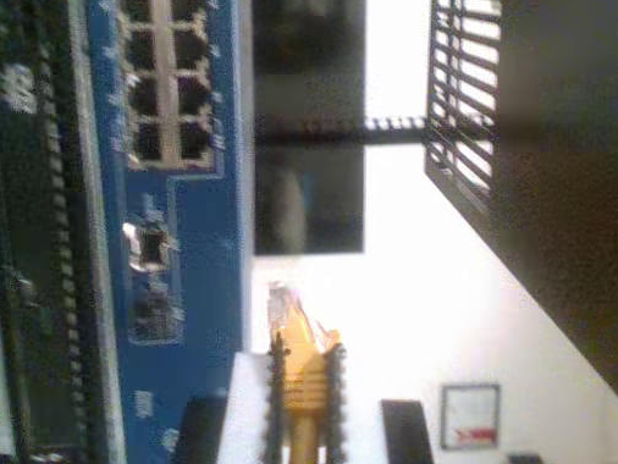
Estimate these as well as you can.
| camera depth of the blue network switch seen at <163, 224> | 9.4 inches |
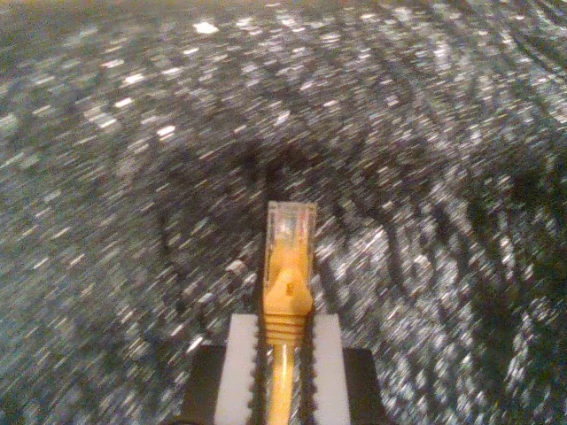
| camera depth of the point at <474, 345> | 8.6 inches |
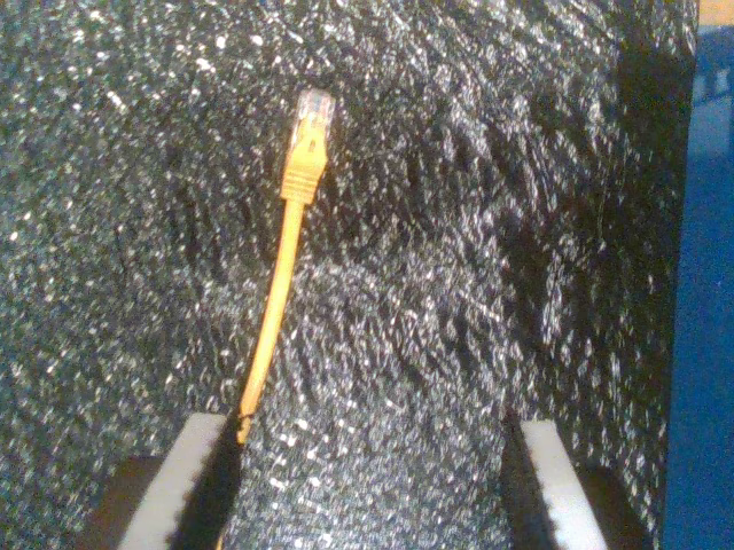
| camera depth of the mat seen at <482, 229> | 10.2 inches |
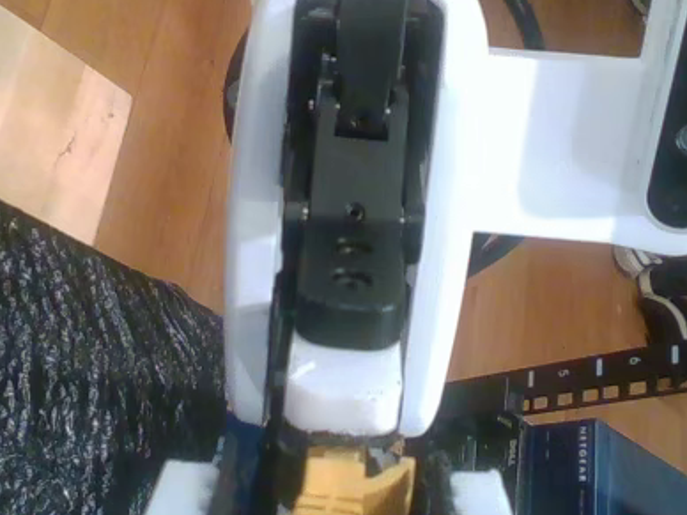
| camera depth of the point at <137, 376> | 24.8 inches |
